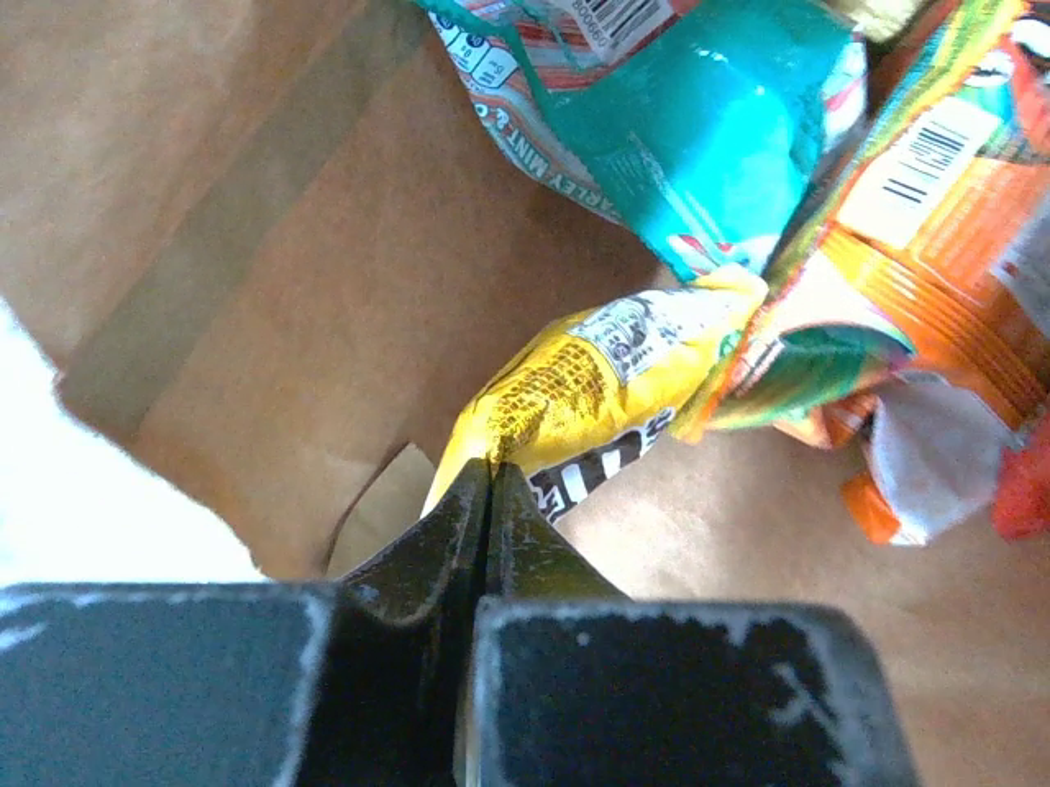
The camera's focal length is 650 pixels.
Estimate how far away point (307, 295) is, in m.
0.27
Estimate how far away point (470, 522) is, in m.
0.11
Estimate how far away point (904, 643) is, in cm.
28.8
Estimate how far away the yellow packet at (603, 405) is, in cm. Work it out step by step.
Real size ≈ 4.1 cm
Endpoints: (539, 337), (644, 449)
Size in pixels = √((644 − 539)² + (449 − 337)²) = 154 px
Distance from the camera = focal length × real size ÷ size in pixels = 650 × 4.1 ÷ 154 = 17.3 cm
